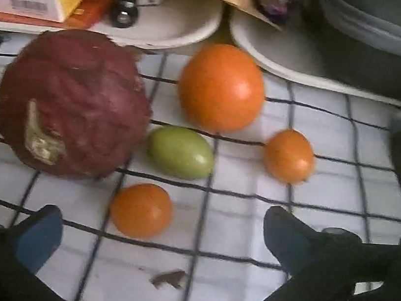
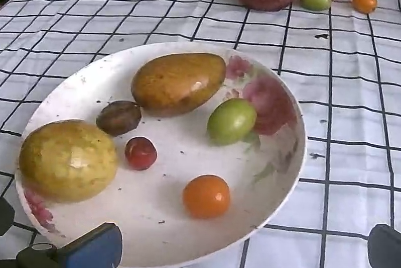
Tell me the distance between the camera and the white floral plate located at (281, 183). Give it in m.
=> 0.228
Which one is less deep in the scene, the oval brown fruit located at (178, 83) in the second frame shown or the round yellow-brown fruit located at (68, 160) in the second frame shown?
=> round yellow-brown fruit
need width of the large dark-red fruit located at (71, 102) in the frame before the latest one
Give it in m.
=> 0.074
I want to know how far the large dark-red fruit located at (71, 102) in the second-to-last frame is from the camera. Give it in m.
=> 0.150
